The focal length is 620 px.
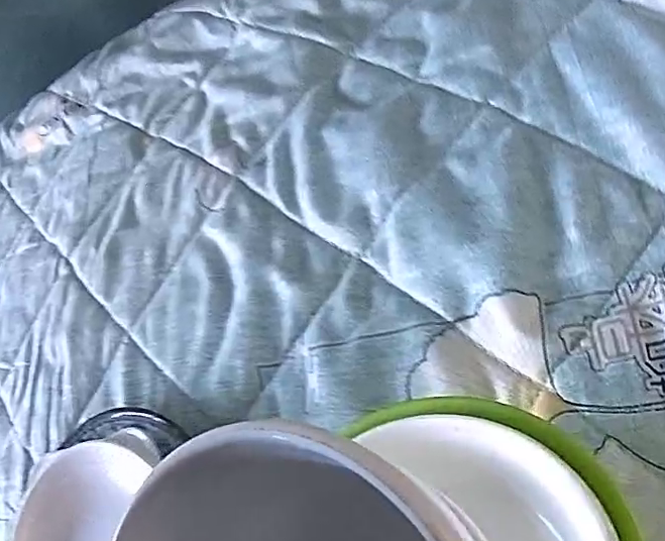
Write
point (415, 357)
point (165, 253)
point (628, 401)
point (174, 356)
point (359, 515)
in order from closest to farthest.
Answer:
point (359, 515), point (628, 401), point (415, 357), point (174, 356), point (165, 253)

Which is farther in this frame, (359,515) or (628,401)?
(628,401)

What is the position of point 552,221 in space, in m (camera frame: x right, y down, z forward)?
(0.090, -0.023, 0.249)

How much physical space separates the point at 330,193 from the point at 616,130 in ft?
0.457

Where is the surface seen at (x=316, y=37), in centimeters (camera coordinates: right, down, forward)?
(-1.9, -15.0, 38.3)

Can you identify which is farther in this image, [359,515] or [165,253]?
[165,253]

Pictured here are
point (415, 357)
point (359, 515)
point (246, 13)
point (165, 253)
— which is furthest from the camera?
point (246, 13)

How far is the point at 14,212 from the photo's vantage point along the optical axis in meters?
0.501

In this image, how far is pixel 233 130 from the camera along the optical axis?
1.245ft

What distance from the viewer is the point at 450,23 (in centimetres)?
33.7

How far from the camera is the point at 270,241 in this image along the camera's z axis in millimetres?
320

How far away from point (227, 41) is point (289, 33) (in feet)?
0.189

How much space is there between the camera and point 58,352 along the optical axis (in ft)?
1.247

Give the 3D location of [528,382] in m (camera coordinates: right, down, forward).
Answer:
(0.074, 0.042, 0.224)

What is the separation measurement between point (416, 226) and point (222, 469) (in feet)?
0.570

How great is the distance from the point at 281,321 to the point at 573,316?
5.31 inches

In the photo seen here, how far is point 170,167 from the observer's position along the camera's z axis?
0.397 meters

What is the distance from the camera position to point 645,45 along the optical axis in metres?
0.271

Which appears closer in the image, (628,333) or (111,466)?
(628,333)

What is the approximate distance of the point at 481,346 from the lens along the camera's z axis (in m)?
0.239

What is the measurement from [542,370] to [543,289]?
0.035 meters

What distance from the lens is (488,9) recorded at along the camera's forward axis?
0.330 meters

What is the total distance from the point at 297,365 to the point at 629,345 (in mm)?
143
